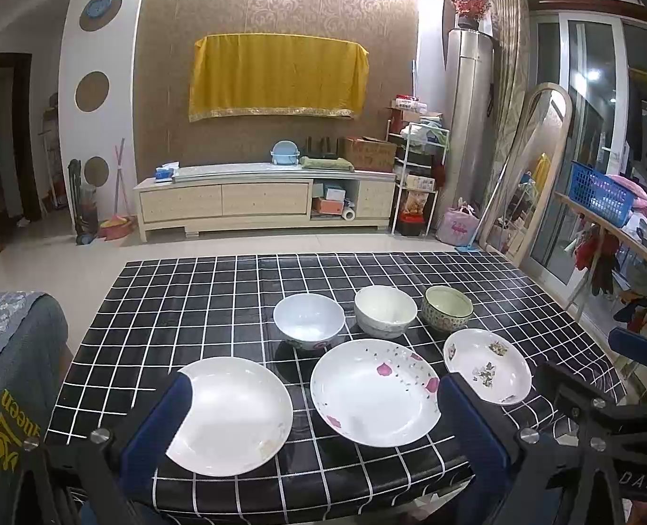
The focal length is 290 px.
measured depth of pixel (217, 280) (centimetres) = 62.8
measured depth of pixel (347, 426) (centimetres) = 33.5
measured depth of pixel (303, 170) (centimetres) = 185.8
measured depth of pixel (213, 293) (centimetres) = 58.0
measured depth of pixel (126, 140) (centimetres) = 162.9
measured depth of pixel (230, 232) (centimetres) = 190.6
